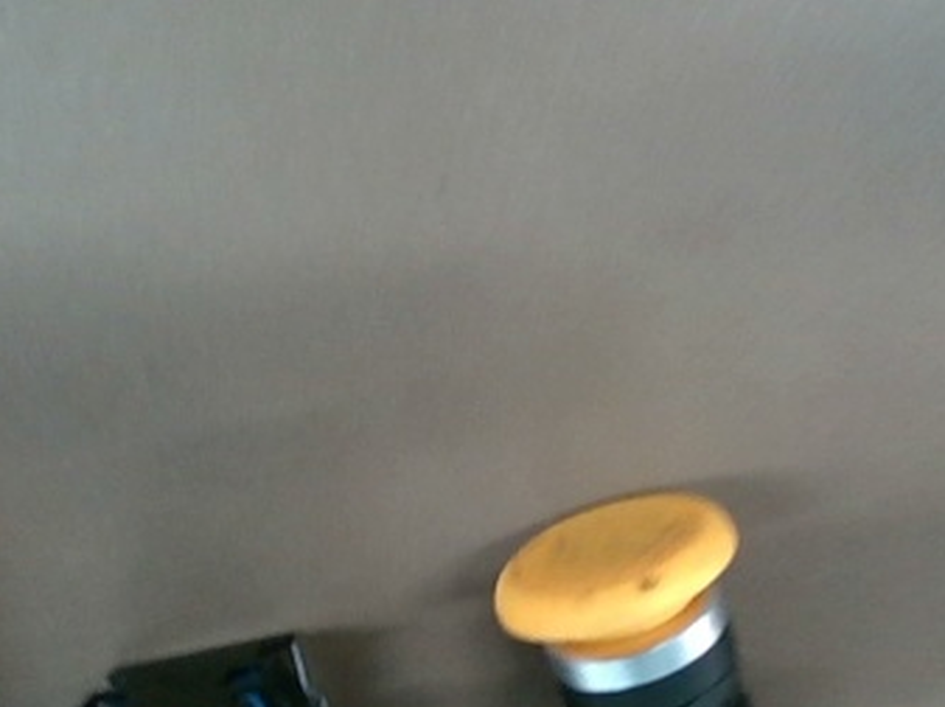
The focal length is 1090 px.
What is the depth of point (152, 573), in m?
0.186
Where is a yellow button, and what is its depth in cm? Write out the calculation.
Location: (615, 568)
Edges: (497, 605), (734, 537)
Size in the image = √((734 − 497)² + (605 − 537)²) = 247 px
True size ≈ 3.9 cm
Distance = focal length × true size / size in the image = 1090 × 3.9 / 247 = 17.2 cm
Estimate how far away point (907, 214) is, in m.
0.179
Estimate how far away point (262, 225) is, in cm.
17.1
